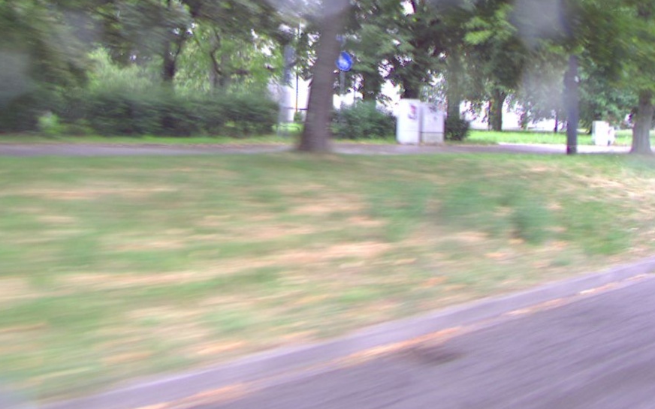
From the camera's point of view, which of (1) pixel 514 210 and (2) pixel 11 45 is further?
(2) pixel 11 45

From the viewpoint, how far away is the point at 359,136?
81.3 ft

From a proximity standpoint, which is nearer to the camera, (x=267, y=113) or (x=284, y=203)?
(x=284, y=203)

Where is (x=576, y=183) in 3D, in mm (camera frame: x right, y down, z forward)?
(4319, -392, 13994)

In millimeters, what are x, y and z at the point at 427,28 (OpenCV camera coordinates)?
(3706, -6345, 28301)

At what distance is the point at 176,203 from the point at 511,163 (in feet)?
29.5

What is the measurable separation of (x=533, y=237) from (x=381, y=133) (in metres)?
17.3

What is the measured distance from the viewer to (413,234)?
8.39 meters

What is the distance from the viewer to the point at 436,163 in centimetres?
1400

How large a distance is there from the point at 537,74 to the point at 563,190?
831 inches

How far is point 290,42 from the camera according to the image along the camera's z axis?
22.2 meters

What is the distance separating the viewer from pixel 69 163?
30.1ft

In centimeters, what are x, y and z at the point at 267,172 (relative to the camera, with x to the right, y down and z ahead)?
(-86, -42, 1048)

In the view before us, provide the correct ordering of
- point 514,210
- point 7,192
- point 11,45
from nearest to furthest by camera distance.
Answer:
point 7,192
point 514,210
point 11,45

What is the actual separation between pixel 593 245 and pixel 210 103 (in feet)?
44.2

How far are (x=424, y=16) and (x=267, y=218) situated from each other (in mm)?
21264

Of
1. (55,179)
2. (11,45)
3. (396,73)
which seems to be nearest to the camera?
(55,179)

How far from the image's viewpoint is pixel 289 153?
12.2m

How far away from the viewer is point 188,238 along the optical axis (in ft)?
22.6

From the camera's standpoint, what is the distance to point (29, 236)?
6.08 m

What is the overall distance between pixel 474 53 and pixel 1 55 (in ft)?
71.3

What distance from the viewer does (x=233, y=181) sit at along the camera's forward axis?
375 inches

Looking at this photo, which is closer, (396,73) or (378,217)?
(378,217)
